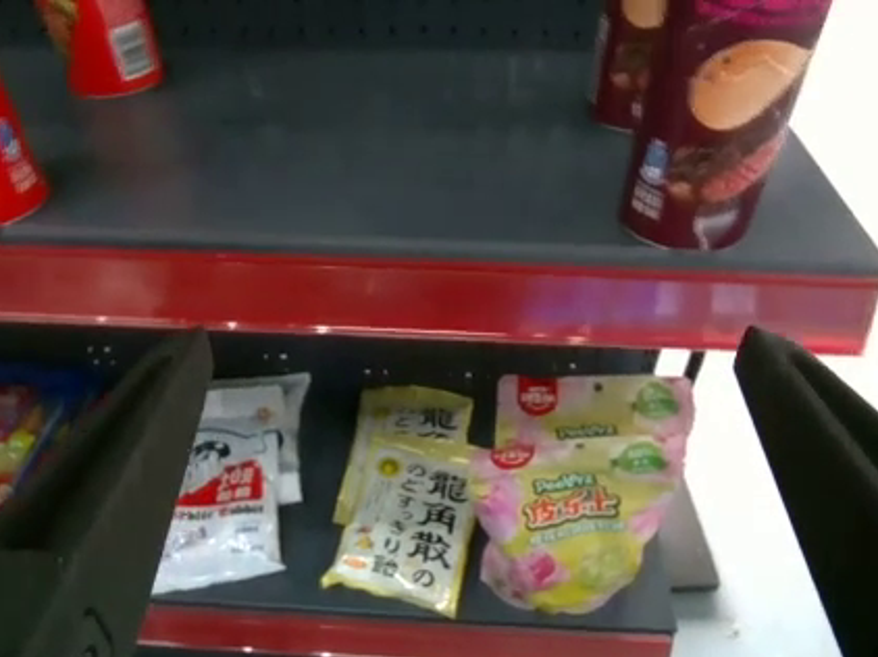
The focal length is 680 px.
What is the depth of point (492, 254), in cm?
33.8
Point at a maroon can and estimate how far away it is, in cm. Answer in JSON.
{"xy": [737, 42], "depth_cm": 27.2}
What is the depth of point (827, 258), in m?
0.334
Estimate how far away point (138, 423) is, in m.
0.097
